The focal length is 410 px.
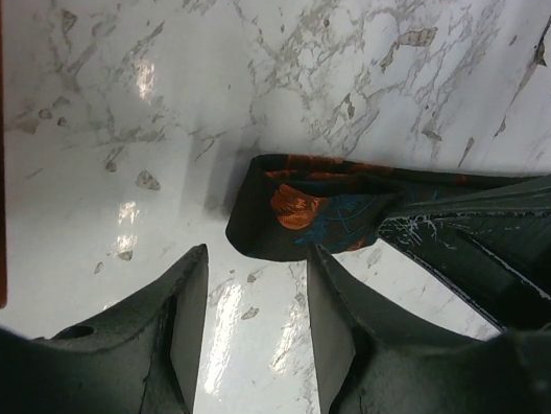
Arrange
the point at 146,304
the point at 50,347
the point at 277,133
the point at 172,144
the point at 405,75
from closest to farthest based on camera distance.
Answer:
the point at 50,347 → the point at 146,304 → the point at 172,144 → the point at 277,133 → the point at 405,75

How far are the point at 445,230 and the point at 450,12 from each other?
0.112 metres

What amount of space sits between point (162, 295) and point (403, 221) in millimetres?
128

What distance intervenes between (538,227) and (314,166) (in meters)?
0.098

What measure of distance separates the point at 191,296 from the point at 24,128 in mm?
77

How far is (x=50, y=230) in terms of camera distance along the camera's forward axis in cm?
14.5

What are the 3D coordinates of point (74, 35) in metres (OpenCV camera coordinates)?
(-0.062, -0.053, 0.122)

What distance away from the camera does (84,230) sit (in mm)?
152

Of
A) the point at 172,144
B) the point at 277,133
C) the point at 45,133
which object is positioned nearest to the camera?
the point at 45,133

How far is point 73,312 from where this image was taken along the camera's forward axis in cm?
16.5

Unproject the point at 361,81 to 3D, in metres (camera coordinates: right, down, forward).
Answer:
(0.041, -0.060, 0.195)

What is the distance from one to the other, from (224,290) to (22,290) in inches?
3.60

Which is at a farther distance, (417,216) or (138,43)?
(417,216)

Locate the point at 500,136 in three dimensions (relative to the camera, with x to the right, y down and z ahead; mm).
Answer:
(157, -49, 289)

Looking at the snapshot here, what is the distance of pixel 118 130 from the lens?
143 millimetres

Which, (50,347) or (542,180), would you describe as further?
(542,180)

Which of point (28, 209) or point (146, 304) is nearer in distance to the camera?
point (146, 304)

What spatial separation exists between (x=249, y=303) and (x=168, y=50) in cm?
13.8

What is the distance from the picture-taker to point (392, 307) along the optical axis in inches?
3.55

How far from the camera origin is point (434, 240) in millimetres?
188

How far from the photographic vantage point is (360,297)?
0.313ft

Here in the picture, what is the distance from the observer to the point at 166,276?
10.9 centimetres

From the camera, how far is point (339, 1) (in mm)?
169
